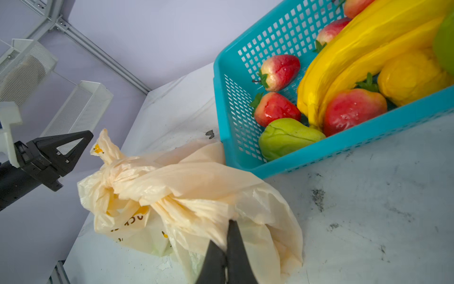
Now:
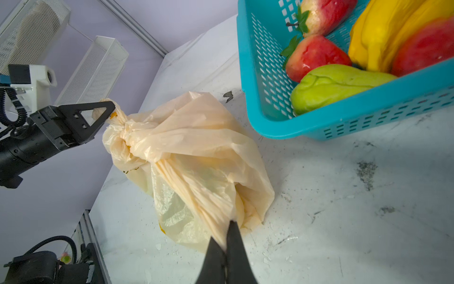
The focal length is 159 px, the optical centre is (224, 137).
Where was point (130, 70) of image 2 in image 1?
[113, 108]
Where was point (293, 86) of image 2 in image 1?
[261, 130]
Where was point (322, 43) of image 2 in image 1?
[278, 100]
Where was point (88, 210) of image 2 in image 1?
[62, 261]
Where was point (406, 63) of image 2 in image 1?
[330, 119]
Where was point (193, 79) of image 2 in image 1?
[177, 118]
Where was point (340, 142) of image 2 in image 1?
[299, 174]
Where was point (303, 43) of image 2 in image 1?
[265, 99]
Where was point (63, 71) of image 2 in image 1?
[43, 114]
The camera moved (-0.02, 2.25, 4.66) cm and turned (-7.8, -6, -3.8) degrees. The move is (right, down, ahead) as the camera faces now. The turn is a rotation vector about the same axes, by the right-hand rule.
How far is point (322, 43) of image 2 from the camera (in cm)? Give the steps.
Match in image 1: (278, 100)
Lens distortion: small, but non-square pixels can throw off triangulation
Estimated depth ≈ 19.5 cm
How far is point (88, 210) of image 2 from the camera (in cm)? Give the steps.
Match in image 1: (62, 261)
Lens distortion: small, but non-square pixels can throw off triangulation
Estimated depth ≈ 63.5 cm
